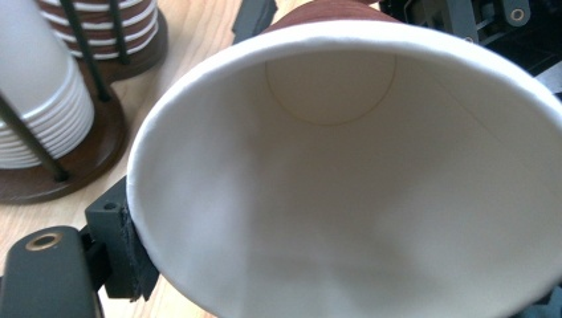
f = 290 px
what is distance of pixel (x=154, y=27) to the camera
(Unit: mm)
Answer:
around 235 mm
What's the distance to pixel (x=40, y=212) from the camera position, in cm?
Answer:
around 17.4 cm
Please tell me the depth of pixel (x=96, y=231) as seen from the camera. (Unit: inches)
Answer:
around 2.2 in
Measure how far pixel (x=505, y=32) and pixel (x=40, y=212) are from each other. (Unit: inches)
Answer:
around 10.6 in
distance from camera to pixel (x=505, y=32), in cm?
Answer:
around 12.9 cm
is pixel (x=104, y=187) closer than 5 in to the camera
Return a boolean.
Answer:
false
